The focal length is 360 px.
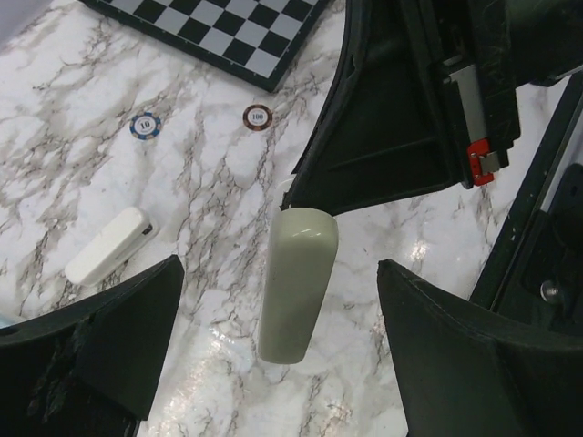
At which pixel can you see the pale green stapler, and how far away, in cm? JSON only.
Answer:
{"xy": [296, 282], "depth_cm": 16.6}

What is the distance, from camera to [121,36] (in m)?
0.503

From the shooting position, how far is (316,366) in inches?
15.75

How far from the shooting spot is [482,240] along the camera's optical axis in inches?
17.89

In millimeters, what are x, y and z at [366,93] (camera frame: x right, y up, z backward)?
(30, 53, -145)

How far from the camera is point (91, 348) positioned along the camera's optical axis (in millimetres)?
83

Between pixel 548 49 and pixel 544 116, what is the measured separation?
48.8 cm

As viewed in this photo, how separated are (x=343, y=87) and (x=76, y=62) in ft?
1.645

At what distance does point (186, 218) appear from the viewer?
0.436m

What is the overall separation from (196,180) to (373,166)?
33.1 cm

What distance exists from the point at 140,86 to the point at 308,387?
17.32 inches

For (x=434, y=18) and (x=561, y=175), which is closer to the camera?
(x=434, y=18)

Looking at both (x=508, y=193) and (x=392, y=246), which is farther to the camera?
(x=508, y=193)

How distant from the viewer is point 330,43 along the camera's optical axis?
1.718ft

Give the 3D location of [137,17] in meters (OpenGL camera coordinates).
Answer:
(-0.218, 0.285, -0.489)

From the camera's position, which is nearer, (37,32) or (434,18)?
(434,18)

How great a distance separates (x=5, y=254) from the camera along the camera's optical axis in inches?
16.13

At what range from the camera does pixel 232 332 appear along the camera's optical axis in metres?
0.404
